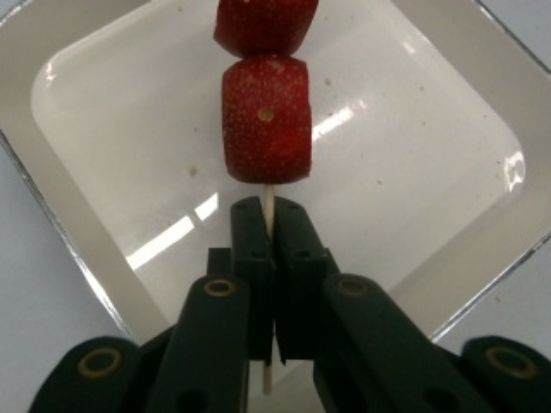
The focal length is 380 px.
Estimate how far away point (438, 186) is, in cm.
12.5
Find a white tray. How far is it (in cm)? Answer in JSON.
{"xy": [445, 184], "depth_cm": 12.5}
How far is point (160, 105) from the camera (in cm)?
12.7
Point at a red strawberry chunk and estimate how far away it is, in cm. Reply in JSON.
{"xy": [267, 110], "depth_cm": 7.7}
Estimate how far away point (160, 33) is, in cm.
13.3
